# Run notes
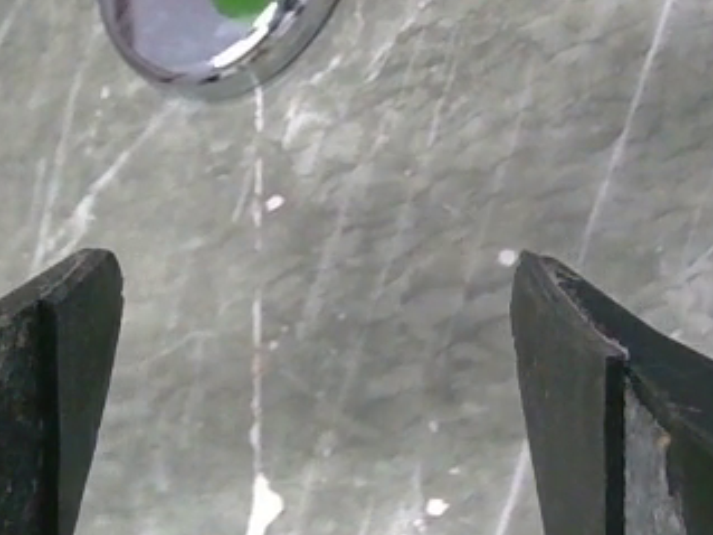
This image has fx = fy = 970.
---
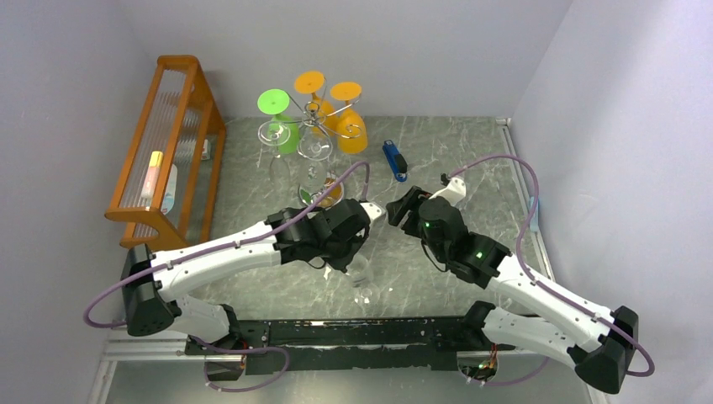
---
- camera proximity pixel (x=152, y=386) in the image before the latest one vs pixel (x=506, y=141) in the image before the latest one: Pixel (x=506, y=141) in the image before the latest one.
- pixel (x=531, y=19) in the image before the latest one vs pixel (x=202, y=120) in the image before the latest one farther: Pixel (x=202, y=120) in the image before the latest one.
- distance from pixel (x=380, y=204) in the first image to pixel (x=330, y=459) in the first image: 10.2 cm.
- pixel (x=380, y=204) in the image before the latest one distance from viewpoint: 38.8 cm.
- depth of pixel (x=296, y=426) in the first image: 40.3 cm.
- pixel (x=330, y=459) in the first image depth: 39.2 cm.
